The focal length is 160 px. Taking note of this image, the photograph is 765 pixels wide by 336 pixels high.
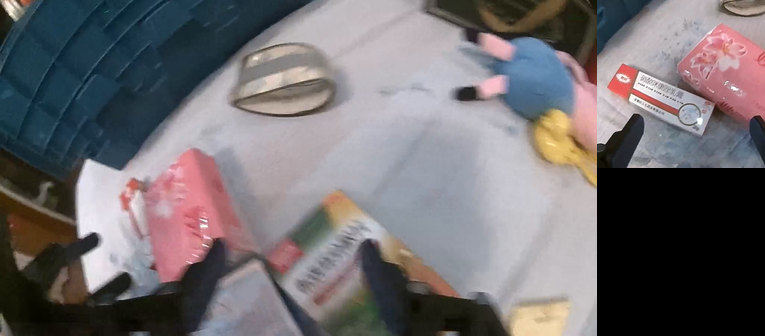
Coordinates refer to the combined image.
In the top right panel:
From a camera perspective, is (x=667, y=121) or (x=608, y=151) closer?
(x=608, y=151)

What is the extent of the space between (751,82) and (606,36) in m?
0.228

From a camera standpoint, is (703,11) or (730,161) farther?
(703,11)

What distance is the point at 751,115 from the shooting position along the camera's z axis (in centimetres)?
14.4

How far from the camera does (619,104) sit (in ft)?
0.660

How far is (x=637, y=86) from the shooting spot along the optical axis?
0.192 metres

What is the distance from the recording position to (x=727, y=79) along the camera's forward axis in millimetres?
158

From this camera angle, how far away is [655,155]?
17.2cm

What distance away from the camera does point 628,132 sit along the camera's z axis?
0.092 meters

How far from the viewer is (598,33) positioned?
201mm

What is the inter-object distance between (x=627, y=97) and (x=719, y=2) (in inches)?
9.71

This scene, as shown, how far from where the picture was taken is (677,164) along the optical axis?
0.544 ft

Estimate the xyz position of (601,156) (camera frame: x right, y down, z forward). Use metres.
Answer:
(-0.043, 0.039, 0.069)

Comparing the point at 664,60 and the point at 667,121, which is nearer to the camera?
the point at 667,121

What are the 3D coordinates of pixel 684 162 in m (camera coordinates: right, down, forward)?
(0.002, 0.093, 0.166)

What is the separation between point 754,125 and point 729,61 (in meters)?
0.084

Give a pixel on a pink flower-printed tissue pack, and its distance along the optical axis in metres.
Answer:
(731,75), 0.159 metres

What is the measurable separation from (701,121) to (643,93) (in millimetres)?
78

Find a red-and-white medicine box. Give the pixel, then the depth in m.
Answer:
(660, 99), 0.183 m
